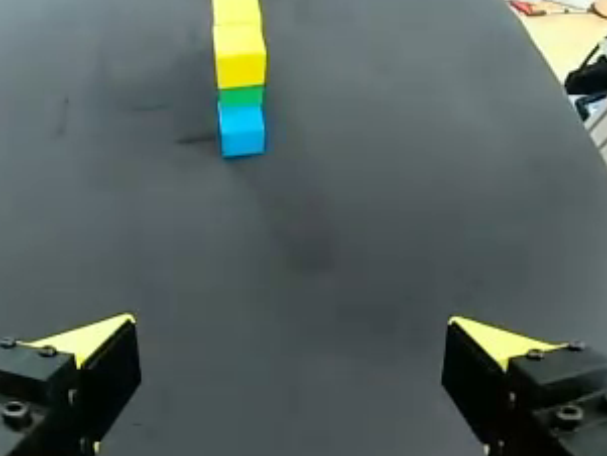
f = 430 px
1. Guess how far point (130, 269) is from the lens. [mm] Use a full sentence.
Seen from the camera, point (130, 269) lies at a depth of 270 mm.
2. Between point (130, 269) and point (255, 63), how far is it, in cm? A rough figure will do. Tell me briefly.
The 3D distance between point (255, 63) and point (130, 269) comes to 16 cm.
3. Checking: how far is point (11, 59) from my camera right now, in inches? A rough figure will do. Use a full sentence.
Relative to the camera, point (11, 59) sits at a depth of 13 in.
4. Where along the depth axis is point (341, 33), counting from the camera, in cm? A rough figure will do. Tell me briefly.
Along the camera's viewing axis, point (341, 33) is 38 cm out.
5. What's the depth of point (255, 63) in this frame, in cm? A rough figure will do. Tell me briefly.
Point (255, 63) sits 25 cm from the camera.
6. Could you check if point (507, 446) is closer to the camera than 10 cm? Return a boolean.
True
